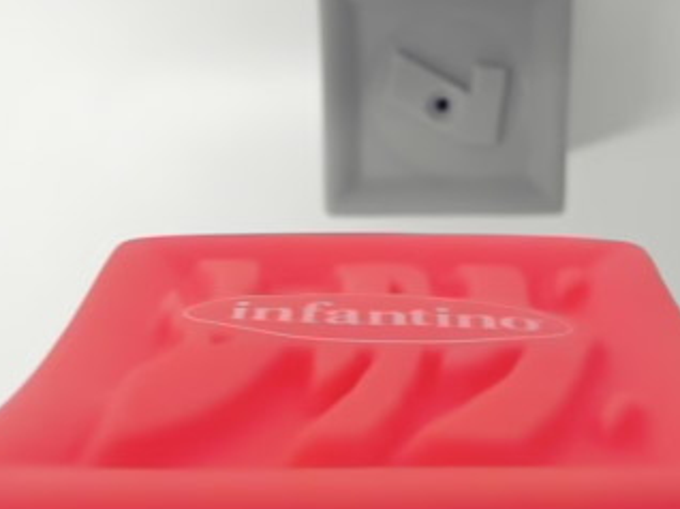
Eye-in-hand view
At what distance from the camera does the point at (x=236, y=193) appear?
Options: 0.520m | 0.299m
0.299m
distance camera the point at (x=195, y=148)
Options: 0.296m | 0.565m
0.296m
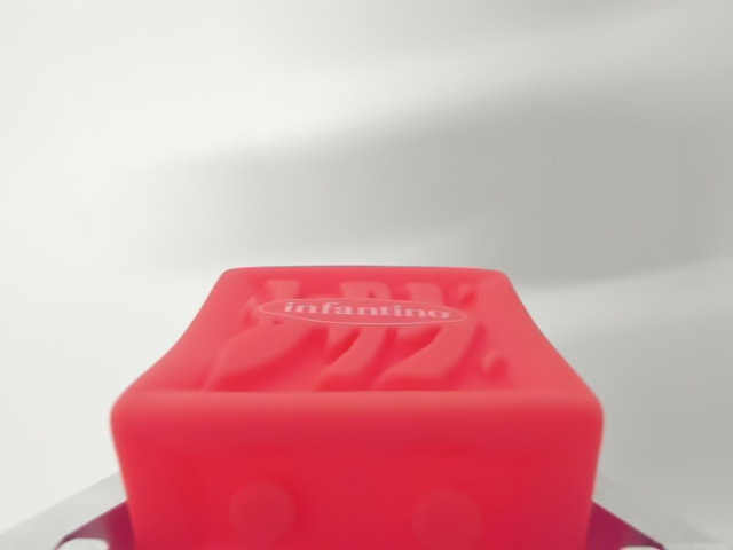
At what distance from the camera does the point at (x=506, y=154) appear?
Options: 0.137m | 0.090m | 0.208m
0.208m
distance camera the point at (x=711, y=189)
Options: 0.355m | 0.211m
0.211m
